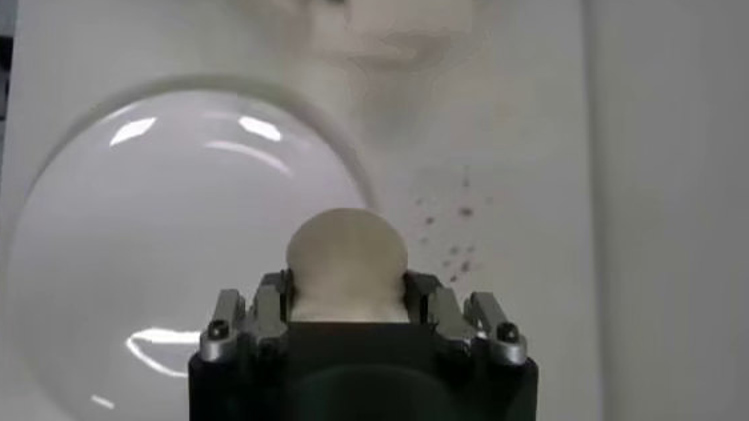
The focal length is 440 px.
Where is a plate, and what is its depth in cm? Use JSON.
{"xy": [137, 264], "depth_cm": 40.0}
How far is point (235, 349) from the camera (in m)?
0.146
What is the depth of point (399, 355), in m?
0.146
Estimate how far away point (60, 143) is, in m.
0.405
